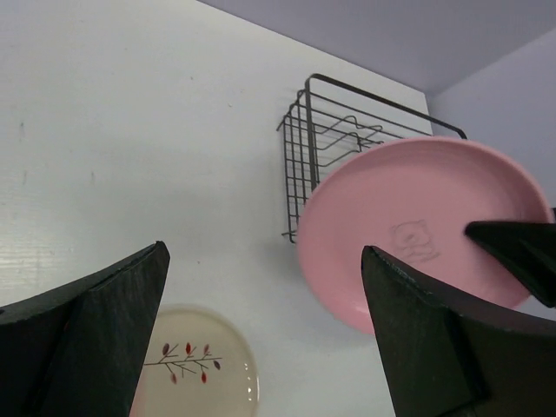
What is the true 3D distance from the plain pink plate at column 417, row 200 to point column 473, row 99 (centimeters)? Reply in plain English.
It comes to 68.0 centimeters.
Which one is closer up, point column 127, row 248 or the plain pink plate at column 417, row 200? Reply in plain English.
The plain pink plate at column 417, row 200.
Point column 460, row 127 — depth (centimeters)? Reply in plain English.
Maybe 82.3 centimeters.
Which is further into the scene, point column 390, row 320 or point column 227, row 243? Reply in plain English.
Point column 227, row 243 sits farther back.
